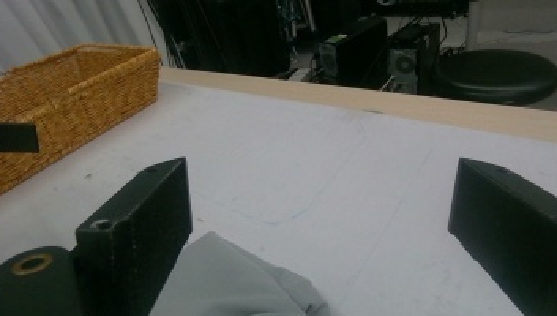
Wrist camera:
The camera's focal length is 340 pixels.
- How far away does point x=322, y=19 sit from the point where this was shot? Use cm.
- It's roughly 242.7 cm from the lens.
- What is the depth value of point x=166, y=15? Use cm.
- 143.0 cm.
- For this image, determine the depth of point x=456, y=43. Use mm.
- About 2017 mm from the camera.
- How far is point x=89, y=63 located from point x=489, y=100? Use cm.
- It comes to 92.6 cm.
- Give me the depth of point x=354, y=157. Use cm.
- 35.4 cm, roughly.
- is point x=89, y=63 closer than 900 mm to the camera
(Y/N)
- Y
